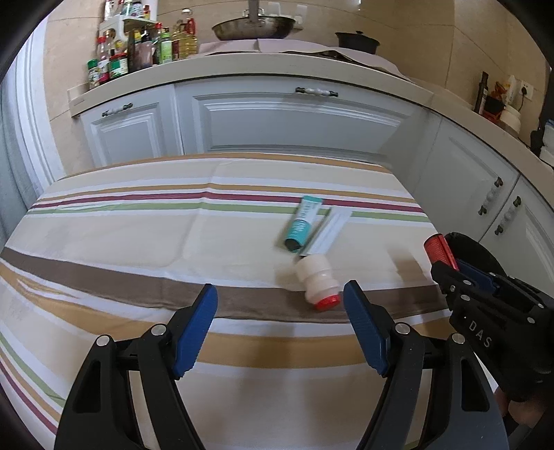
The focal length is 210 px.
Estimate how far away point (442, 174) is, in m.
0.517
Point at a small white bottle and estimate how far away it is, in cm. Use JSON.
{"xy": [314, 272], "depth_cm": 14.7}
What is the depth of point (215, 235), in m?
0.196
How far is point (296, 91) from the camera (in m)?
0.468
